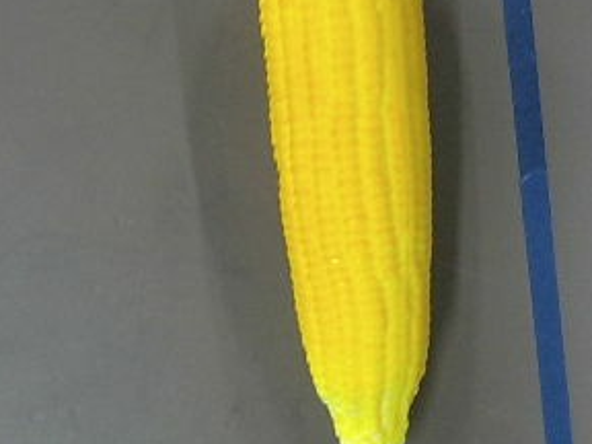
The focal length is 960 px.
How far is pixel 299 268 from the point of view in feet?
1.00

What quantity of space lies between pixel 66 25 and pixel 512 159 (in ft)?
0.52

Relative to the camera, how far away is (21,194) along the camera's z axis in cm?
32.0

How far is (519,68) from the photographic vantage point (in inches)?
13.11

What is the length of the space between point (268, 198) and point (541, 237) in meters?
0.10

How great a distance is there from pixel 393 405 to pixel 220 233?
0.271ft

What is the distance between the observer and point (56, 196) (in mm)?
322

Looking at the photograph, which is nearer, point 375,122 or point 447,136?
point 375,122

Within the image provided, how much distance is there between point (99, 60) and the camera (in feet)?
1.05

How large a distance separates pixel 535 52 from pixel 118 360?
0.589 ft

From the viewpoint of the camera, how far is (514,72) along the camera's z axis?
0.33 metres

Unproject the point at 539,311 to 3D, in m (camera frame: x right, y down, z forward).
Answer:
(0.086, 0.032, 0.340)

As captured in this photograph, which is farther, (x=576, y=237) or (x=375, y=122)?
(x=576, y=237)

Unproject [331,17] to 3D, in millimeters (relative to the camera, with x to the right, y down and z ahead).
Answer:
(11, -61, 286)

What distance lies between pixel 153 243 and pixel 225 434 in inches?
2.81

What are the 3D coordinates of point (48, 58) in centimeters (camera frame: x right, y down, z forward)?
(-8.3, -5.5, 31.8)

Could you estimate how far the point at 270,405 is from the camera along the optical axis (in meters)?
0.33

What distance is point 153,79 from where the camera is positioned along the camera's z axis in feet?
1.06

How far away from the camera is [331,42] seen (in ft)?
0.94

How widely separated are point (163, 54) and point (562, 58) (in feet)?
0.45
